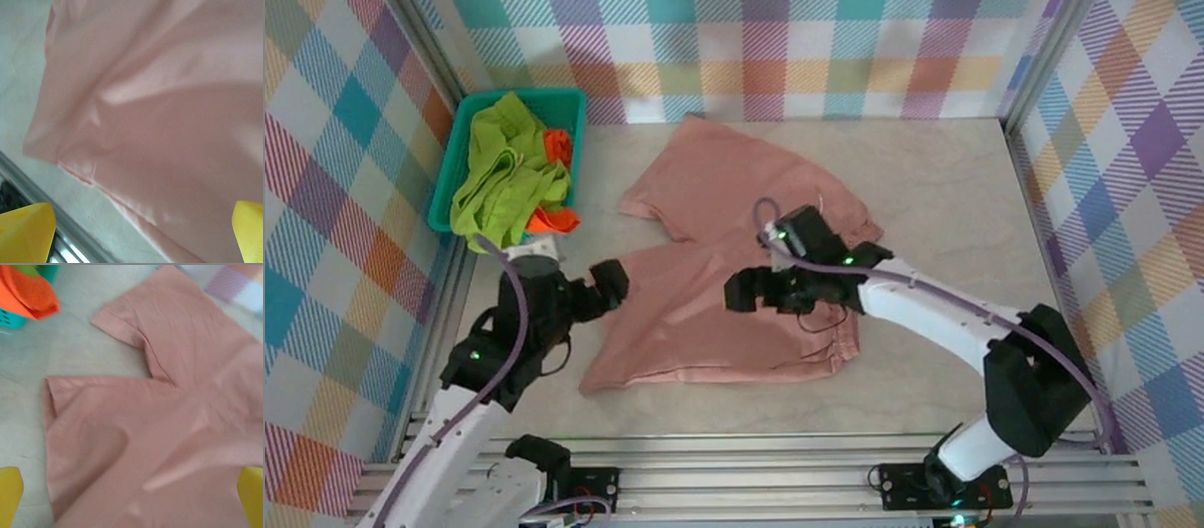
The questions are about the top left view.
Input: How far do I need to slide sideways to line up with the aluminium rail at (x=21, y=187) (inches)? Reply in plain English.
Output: The lateral move that lines the hand up with the aluminium rail at (x=21, y=187) is 9 inches left.
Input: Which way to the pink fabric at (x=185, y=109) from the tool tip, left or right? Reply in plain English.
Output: In the photo, the pink fabric at (x=185, y=109) is found to the right of the gripper.
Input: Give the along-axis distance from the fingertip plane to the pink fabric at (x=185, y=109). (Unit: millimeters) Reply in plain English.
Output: Counting only the direction the gripper points, the pink fabric at (x=185, y=109) is ahead of the jaw tips by 132 millimeters.
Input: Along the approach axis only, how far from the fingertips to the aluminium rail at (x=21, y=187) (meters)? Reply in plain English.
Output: The aluminium rail at (x=21, y=187) lies ahead of the gripper tips, along the gripper axis, by 0.27 meters.
